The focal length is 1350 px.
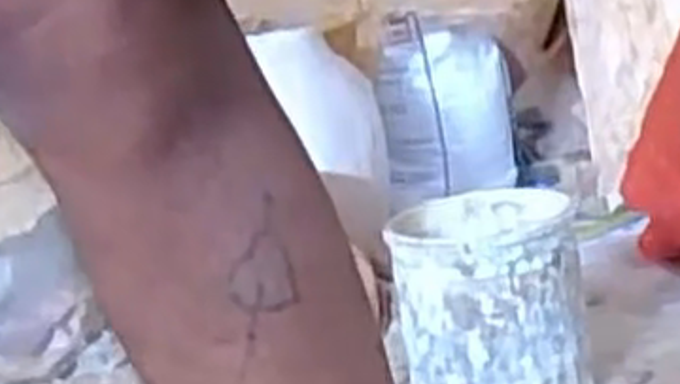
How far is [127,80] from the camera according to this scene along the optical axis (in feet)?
1.688

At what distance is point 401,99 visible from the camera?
1896 millimetres

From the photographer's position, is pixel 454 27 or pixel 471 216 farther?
pixel 454 27

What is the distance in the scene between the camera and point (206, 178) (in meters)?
0.532

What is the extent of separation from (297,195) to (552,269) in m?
0.667

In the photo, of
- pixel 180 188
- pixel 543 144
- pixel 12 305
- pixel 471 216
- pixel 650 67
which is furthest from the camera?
pixel 543 144

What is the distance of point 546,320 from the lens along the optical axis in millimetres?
1191

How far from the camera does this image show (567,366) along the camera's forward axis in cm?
120.2

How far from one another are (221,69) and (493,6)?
131.9 cm

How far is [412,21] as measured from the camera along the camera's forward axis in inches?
72.49

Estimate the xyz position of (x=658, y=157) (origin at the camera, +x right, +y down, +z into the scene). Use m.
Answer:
(0.350, -0.037, 1.470)

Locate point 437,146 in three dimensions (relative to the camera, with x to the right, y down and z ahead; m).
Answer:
(0.140, -0.065, 1.949)

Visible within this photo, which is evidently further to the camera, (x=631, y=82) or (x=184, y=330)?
(x=631, y=82)

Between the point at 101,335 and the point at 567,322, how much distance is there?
60.8cm

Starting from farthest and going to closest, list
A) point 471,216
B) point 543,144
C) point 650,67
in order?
point 543,144 > point 650,67 > point 471,216

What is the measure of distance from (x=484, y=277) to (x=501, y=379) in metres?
0.095

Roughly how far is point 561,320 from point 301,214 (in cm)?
68.1

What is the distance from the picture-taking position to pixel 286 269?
548 mm

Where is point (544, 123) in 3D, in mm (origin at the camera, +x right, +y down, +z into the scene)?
(329, -109, 2158)

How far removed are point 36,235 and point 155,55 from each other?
112.7 centimetres

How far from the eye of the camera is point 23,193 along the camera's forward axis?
5.106 feet

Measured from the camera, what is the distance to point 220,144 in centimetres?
53.2
